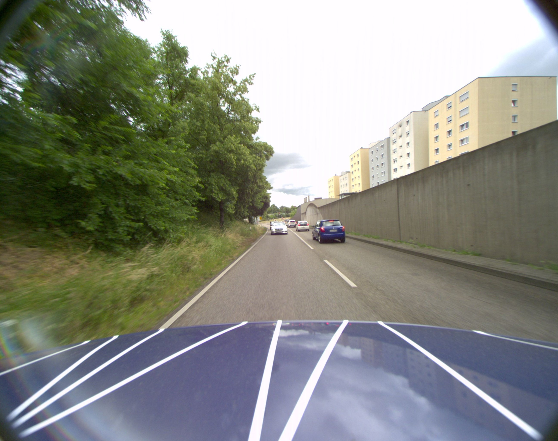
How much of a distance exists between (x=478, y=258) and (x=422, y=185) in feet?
11.5

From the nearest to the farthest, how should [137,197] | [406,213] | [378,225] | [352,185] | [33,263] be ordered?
[33,263], [137,197], [406,213], [378,225], [352,185]

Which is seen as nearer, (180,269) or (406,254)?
(180,269)

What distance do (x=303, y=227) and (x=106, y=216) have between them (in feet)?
72.5

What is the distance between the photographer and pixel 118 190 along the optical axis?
6419 millimetres

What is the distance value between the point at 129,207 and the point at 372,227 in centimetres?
1296

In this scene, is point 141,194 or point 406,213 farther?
point 406,213

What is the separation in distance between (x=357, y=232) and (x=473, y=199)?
9744 millimetres

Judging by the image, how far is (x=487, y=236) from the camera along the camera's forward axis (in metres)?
5.79

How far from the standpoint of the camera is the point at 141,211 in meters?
6.43

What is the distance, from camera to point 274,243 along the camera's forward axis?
14.6 meters

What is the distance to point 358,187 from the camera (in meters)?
72.2

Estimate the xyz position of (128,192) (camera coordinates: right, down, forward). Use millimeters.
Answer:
(-5358, -1051, 6928)

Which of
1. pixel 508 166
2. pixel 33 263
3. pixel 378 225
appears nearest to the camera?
pixel 33 263

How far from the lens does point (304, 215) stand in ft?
170

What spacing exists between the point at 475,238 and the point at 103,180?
36.0ft

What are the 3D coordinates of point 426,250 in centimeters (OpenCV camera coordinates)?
(611, 114, 817)

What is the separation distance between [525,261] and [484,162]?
2.86 metres

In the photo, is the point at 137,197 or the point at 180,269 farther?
the point at 137,197

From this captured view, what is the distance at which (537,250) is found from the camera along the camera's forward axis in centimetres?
466

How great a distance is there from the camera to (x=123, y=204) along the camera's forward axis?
21.4ft

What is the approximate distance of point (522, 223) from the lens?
16.1 feet

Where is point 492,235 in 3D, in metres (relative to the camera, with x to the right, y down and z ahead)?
(6.12, 0.37, 5.64)
